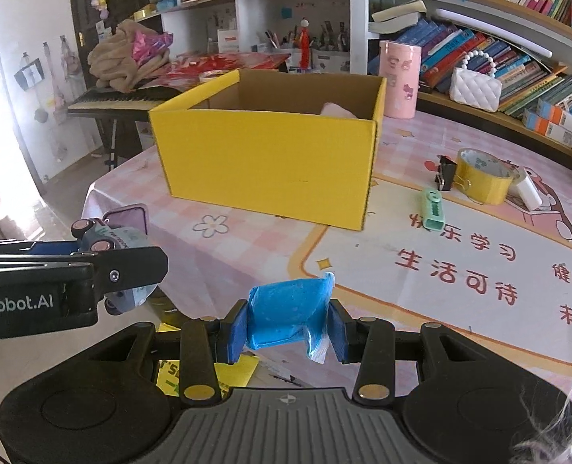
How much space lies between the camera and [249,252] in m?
0.29

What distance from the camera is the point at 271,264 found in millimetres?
273

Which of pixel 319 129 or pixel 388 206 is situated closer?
pixel 319 129

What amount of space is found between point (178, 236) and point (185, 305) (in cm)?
15.8

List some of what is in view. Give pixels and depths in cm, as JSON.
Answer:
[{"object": "pink canister", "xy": [397, 78], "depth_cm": 51.0}, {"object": "white eraser", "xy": [529, 194], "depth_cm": 30.9}, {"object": "yellow tape roll", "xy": [484, 176], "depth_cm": 31.8}, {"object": "pink checked tablecloth", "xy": [435, 289], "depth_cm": 24.1}, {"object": "blue plastic packet", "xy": [286, 311], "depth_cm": 12.8}, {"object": "black binder clip", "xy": [446, 172], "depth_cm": 34.1}]

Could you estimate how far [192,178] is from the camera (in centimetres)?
33.1

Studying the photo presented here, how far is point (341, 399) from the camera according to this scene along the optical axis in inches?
2.14

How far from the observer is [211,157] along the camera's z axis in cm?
30.0

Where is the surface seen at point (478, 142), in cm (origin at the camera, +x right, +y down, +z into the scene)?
(39.2, -18.5, 49.5)

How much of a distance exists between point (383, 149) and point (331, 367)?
34.2cm

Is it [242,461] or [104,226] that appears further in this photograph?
[104,226]

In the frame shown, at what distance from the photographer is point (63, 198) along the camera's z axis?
1.81 m

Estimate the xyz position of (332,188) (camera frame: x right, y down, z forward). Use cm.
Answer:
(4.4, -4.2, 27.8)

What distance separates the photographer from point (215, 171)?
31.1 centimetres

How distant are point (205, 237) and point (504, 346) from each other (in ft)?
1.01

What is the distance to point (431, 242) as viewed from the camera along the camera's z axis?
286mm

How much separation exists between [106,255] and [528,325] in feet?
1.07

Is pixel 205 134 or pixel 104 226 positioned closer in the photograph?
pixel 104 226
